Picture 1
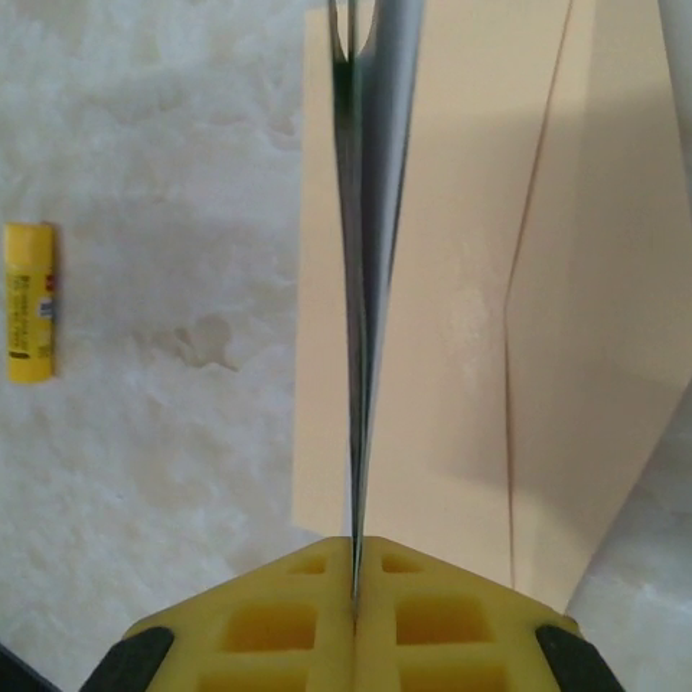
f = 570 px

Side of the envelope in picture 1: right.
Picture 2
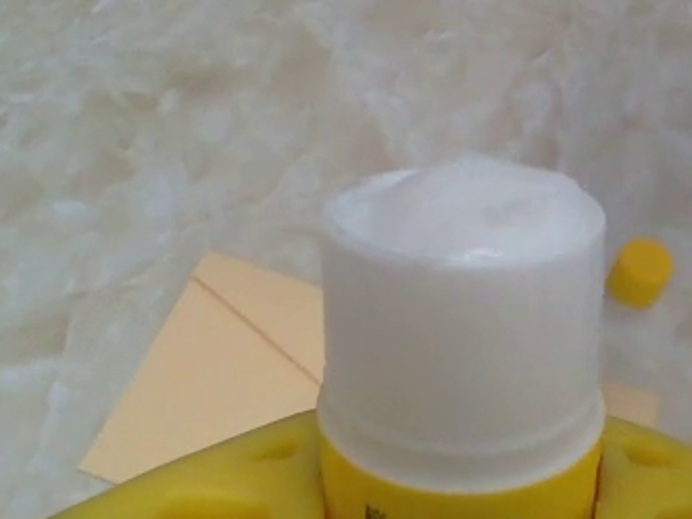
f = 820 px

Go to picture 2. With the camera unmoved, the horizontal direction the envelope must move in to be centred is right.
